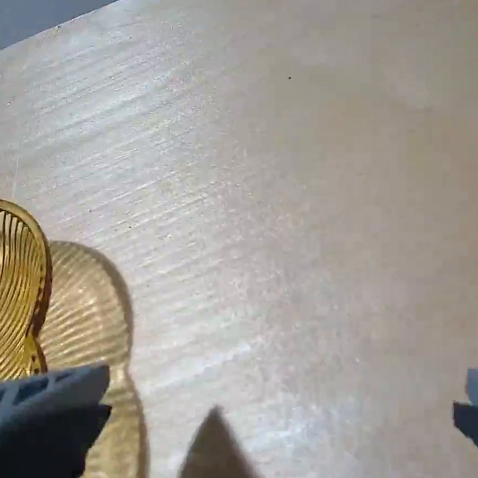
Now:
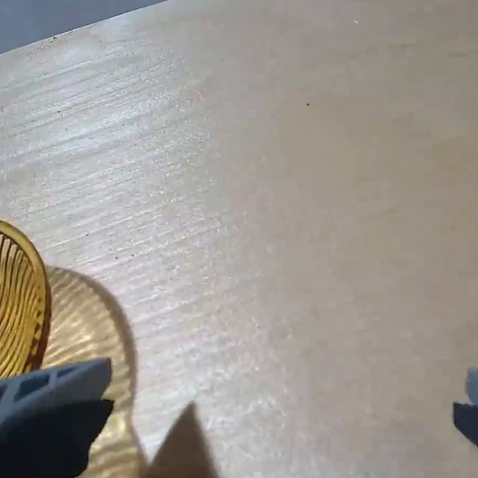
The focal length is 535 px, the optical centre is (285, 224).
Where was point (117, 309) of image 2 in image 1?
[117, 276]
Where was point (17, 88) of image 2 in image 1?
[27, 78]
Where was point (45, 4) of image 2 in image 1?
out of view
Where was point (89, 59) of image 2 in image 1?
[91, 46]
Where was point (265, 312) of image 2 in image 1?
[246, 271]
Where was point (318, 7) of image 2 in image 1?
out of view
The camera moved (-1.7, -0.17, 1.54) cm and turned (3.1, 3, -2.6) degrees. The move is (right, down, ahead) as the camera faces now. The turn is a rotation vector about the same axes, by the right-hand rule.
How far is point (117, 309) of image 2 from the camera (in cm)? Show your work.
Same point in image 1: (117, 276)
Lens distortion: small
Corrected for the turn = (117, 276) rotated by (-3.1, -3, 2.6) degrees = (82, 298)
Disparity in x = 82 - 117 = -35 px
Pixels from centre = 82 - 285 = -203 px
Depth = (focal length * move right - pixels from centre * move ahead) / disparity = (535 * (-1.7) - (-203) * 1.54) / (-35) = (-909.5 - (-312.62)) / (-35) = -596.88 / (-35) = 17.1 cm
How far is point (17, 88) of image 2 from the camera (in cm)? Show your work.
Same point in image 1: (27, 78)
Lens distortion: too large to triangulate
Depth: about 29.3 cm
